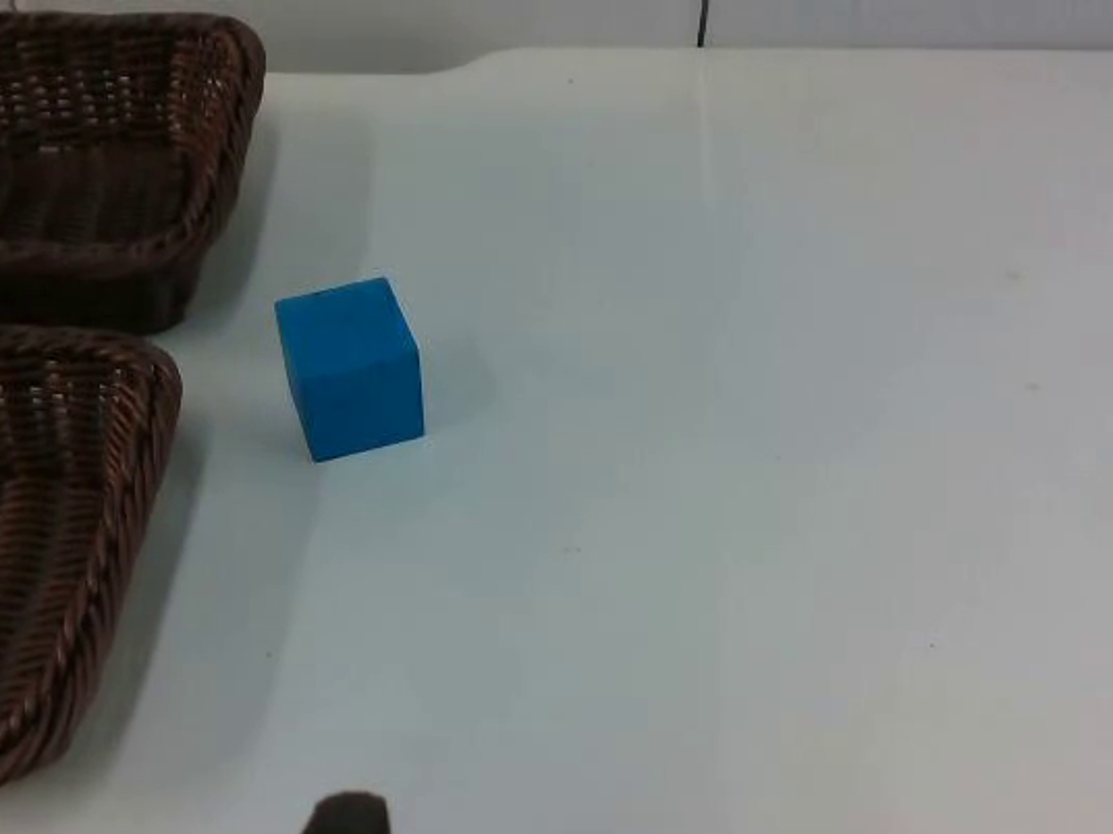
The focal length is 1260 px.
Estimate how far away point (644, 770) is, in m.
0.427
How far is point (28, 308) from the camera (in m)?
0.548
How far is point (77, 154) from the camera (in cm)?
64.3
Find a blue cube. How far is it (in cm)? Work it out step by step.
Pixel: (349, 347)
Opposite edges: (334, 289), (373, 446)
Size in pixels = sqrt((373 - 334)**2 + (446 - 289)**2) = 162 px
Actual size ~ 6.6 cm
Depth = focal length * actual size / size in pixels = 1260 * 6.6 / 162 = 51.3 cm
